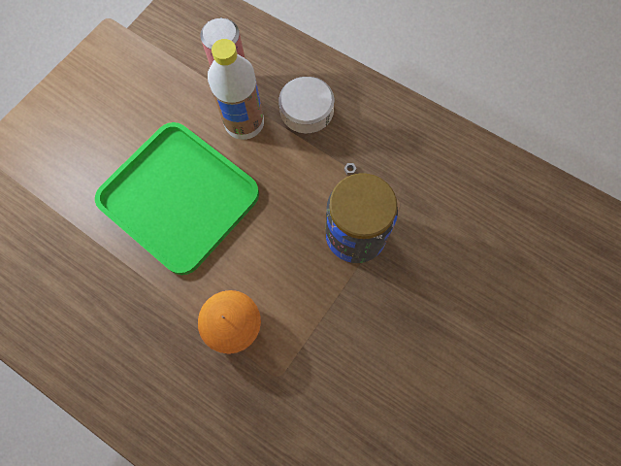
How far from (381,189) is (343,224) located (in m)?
0.065

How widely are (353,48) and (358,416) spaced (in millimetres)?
1442

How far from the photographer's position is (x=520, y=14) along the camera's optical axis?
1762 millimetres

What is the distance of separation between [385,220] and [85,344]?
440 mm

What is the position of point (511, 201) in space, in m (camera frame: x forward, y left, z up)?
(0.703, -0.299, 0.047)

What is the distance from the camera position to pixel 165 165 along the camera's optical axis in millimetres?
726

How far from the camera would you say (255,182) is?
0.703m

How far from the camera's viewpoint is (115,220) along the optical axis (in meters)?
0.688

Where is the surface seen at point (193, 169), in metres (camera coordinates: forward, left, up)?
(0.723, 0.179, 0.097)

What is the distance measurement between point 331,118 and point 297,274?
0.253 metres

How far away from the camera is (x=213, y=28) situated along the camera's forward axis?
2.109 feet

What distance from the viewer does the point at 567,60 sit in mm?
1697

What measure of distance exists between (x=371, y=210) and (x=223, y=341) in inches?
9.50

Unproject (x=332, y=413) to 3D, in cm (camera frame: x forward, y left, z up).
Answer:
(61.8, -2.8, -23.5)

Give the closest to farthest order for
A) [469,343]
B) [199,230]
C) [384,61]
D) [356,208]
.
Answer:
[356,208]
[469,343]
[199,230]
[384,61]

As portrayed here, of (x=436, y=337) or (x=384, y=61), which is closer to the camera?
(x=436, y=337)

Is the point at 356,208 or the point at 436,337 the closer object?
the point at 356,208

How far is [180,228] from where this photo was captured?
695mm

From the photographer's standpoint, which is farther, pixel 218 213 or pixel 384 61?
pixel 384 61

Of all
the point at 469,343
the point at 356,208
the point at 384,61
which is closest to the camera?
the point at 356,208

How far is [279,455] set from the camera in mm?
603

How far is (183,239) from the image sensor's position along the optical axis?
0.690 m

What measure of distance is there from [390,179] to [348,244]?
0.174m
